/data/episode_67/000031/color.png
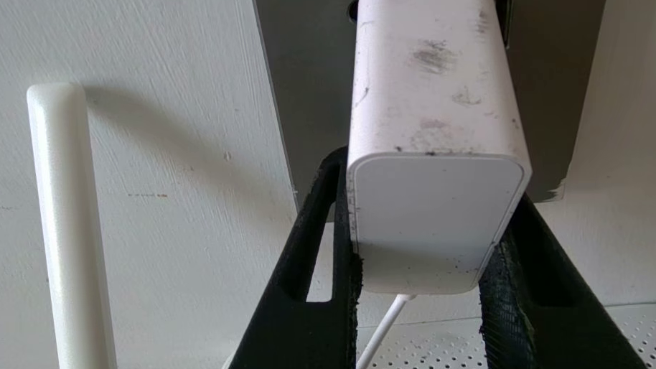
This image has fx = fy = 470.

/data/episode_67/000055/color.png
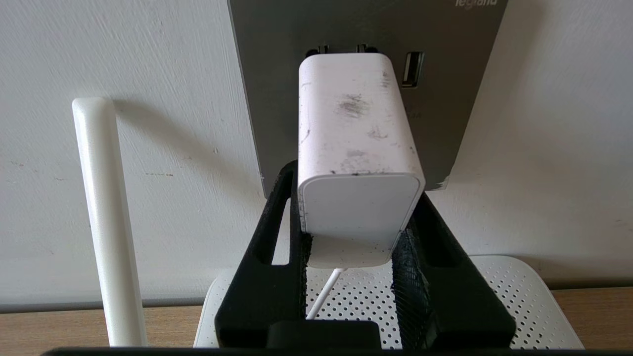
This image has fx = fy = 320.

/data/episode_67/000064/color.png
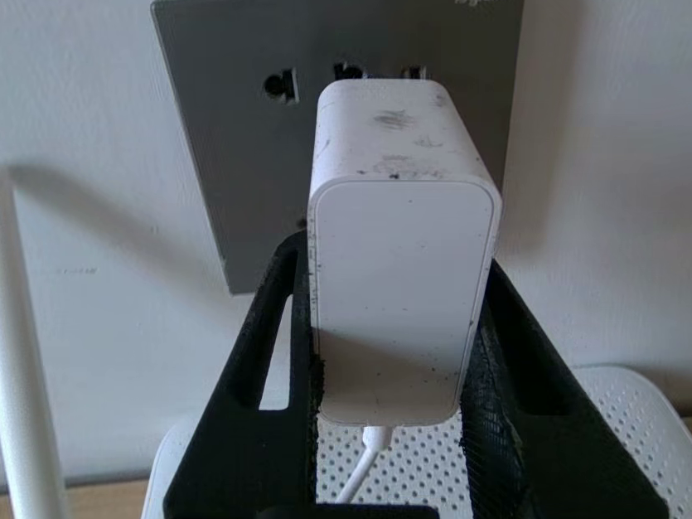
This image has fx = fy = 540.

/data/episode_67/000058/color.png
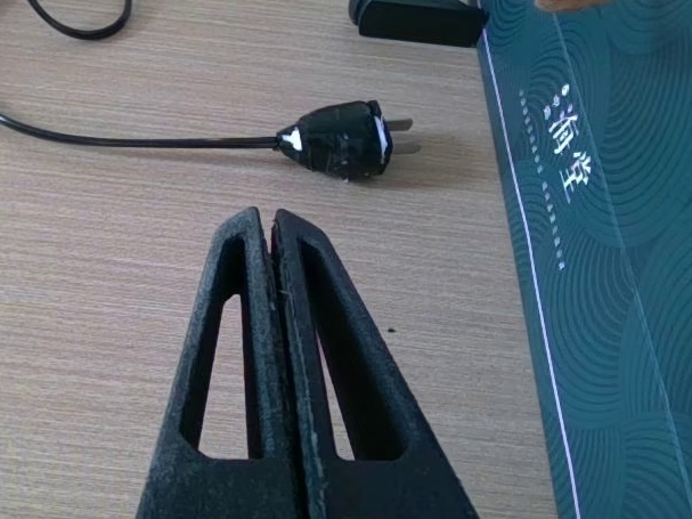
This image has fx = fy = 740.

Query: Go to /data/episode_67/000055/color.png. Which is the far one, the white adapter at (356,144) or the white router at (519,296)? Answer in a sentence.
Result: Checking the white adapter at (356,144) against the white router at (519,296), the farther from the camera turns out to be the white router.
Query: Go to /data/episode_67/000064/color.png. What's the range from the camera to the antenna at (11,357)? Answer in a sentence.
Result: The distance from the camera to the antenna at (11,357) is 150 millimetres.
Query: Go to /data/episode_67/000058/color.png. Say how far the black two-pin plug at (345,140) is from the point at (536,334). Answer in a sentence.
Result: The distance from the black two-pin plug at (345,140) to the point at (536,334) is 116 millimetres.
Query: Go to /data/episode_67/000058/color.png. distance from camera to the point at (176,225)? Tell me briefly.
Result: The point at (176,225) sits 313 millimetres from the camera.
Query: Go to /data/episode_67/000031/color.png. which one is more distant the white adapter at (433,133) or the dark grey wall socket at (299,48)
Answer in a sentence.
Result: Looking at the white adapter at (433,133) and the dark grey wall socket at (299,48), the one further back is the dark grey wall socket.
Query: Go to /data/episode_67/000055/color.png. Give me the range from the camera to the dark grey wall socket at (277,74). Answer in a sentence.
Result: The depth of the dark grey wall socket at (277,74) is 112 millimetres.
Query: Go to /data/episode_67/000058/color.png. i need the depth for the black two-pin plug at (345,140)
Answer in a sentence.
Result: The image puts the black two-pin plug at (345,140) at a depth of 333 millimetres.
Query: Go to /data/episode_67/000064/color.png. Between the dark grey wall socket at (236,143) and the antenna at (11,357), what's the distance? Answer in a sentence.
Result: The 3D distance between the dark grey wall socket at (236,143) and the antenna at (11,357) comes to 89 millimetres.
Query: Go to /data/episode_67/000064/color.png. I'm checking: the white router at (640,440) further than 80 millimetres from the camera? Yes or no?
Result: Yes.
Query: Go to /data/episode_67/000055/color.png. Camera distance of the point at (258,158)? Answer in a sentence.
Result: The distance between the lens and the point at (258,158) is 138 millimetres.
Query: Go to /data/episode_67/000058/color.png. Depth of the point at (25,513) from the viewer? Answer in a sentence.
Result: The estimated depth of the point at (25,513) from the camera is 238 millimetres.
